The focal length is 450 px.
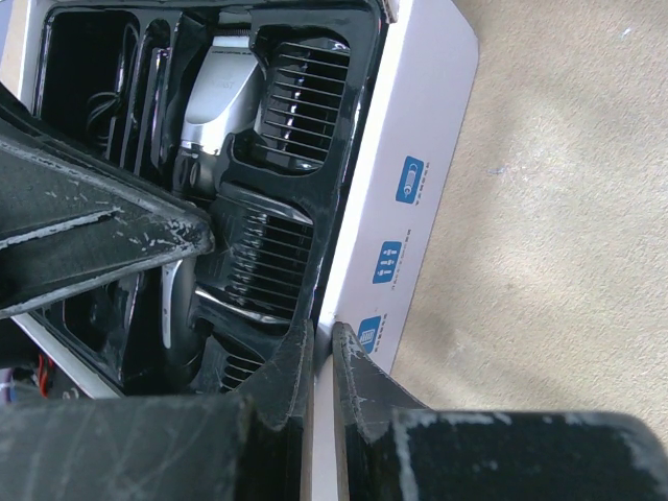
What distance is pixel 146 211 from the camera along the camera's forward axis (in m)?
0.16

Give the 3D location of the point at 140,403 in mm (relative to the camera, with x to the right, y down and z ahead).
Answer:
(-15, 11, 34)

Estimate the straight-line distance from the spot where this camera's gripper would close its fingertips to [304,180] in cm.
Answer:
5.5

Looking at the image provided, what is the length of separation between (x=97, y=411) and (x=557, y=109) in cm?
17.3

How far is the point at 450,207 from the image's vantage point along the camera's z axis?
0.18 meters

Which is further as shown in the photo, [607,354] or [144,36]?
[144,36]

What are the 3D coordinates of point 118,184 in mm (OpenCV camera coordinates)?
(-74, -23, 155)

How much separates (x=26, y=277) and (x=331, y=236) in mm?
108

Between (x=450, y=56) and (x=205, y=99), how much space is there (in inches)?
4.32

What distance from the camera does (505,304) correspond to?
17.2 cm

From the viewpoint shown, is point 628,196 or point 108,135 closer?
point 628,196

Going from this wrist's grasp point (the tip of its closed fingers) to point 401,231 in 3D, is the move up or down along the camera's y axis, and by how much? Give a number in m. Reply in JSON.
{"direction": "up", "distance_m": 0.035}

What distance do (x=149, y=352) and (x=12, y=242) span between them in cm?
9.6

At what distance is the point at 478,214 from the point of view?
0.18m

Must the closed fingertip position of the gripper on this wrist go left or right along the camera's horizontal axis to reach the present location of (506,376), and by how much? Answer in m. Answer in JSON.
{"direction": "right", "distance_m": 0.068}

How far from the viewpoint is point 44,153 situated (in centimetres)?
14.3

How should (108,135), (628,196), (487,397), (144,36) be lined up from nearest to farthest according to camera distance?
(628,196)
(487,397)
(144,36)
(108,135)

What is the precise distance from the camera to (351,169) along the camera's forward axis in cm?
14.6

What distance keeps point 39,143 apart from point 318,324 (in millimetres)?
110

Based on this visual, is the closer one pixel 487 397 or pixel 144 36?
pixel 487 397

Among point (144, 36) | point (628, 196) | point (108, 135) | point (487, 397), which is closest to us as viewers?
point (628, 196)

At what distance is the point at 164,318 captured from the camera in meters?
0.22

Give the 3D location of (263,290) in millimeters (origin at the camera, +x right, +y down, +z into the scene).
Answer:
(-27, 15, 173)

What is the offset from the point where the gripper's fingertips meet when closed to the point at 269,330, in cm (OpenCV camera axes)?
(-2.2, 0.2, 2.5)

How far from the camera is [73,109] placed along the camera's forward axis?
0.25 m

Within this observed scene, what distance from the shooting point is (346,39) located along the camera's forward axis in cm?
14.9

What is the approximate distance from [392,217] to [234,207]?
64mm
